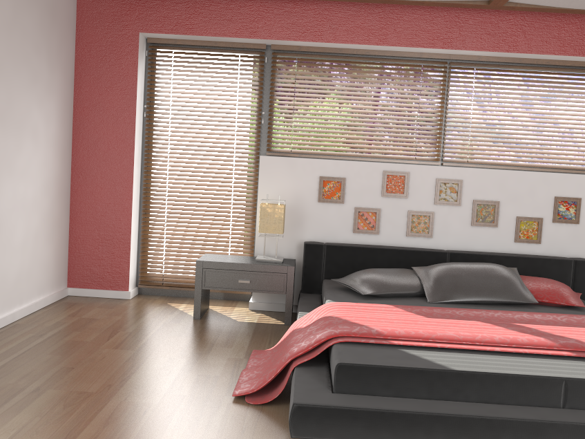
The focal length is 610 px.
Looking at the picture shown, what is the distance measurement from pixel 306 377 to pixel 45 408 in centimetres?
113

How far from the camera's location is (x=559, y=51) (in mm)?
4706

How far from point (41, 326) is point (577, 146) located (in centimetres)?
421

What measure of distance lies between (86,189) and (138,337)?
1577 mm

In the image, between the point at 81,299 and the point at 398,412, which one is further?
the point at 81,299

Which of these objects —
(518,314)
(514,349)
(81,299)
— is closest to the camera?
(514,349)

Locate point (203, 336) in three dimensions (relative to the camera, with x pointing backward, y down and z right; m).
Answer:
(-3.92, 0.75, -0.57)

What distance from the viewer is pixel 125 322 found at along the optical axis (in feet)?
13.6

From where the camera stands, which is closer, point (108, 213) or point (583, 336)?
point (583, 336)

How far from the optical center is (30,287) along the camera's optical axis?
4.26m

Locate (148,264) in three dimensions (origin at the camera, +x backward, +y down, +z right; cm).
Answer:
(-509, 37, -119)

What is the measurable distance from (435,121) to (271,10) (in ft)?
5.13

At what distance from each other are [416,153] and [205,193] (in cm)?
176

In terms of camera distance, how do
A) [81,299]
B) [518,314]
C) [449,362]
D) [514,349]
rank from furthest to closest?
[81,299], [518,314], [514,349], [449,362]

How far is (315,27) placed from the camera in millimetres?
4739

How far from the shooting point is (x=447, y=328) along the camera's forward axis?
2965 mm

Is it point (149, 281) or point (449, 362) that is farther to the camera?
point (149, 281)

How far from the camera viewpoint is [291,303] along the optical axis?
433cm

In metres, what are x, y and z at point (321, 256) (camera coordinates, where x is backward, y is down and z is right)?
(-4.56, 0.28, 0.22)

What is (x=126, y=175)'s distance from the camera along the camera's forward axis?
15.9 ft

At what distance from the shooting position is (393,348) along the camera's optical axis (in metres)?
2.75

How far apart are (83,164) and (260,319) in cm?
188

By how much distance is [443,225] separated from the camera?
471cm
